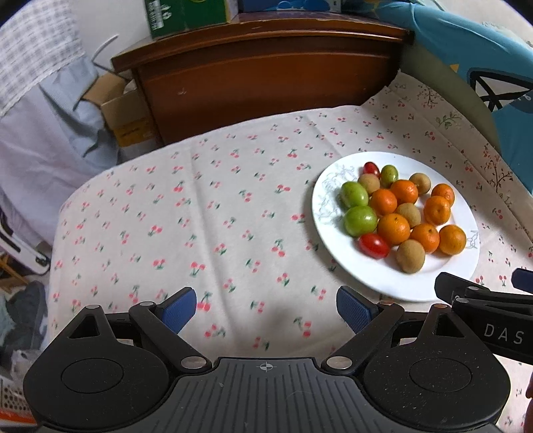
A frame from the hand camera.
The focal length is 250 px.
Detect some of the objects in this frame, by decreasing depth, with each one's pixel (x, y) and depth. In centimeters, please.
- brown wooden cabinet: [257, 65], 32.3 cm
- red tomato: [369, 167], 27.0 cm
- green fruit: [389, 174], 25.7 cm
- brown round fruit: [371, 183], 24.8 cm
- brown round fruit: [422, 182], 24.6 cm
- green fruit: [352, 194], 23.9 cm
- orange fruit: [405, 191], 23.3 cm
- orange fruit: [383, 202], 23.2 cm
- orange fruit: [444, 190], 22.8 cm
- brown round fruit: [409, 211], 22.1 cm
- green fruit: [358, 221], 21.8 cm
- orange fruit: [437, 210], 21.8 cm
- red tomato: [372, 244], 21.0 cm
- orange fruit: [394, 228], 20.8 cm
- orange fruit: [426, 234], 20.2 cm
- white plate: [384, 276], 20.0 cm
- orange fruit: [453, 239], 19.5 cm
- brown round fruit: [410, 255], 19.3 cm

